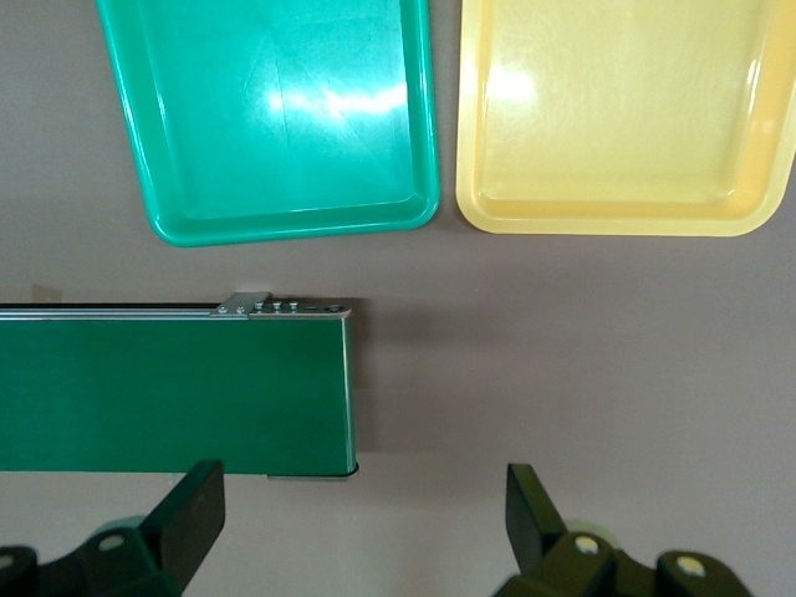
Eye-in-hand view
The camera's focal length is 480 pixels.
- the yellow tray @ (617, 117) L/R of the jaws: right
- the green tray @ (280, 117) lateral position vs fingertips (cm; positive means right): -8.9
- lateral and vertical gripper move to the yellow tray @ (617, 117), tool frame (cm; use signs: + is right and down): (19.3, -18.3)
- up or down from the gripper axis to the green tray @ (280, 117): up
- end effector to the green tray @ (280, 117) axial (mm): 268
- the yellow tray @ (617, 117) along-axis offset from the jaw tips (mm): 254
